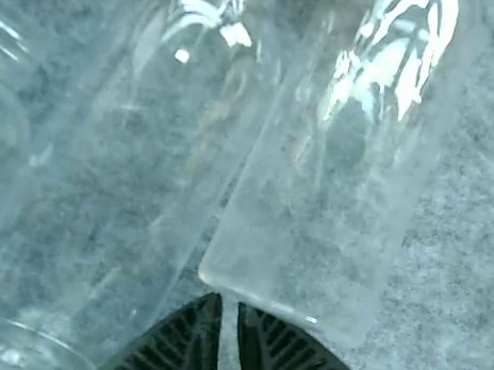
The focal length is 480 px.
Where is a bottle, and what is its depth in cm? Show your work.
Position in the image: (307, 241)
Edge pixels: (275, 101), (430, 168)
Apparent size = √((430 − 275)² + (168 − 101)²) = 169 px
Actual size ≈ 5.1 cm
Depth = focal length × actual size ÷ apparent size = 480 × 5.1 ÷ 169 = 14.5 cm
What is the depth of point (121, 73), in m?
0.130
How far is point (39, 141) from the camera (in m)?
0.125
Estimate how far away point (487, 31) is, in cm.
15.0
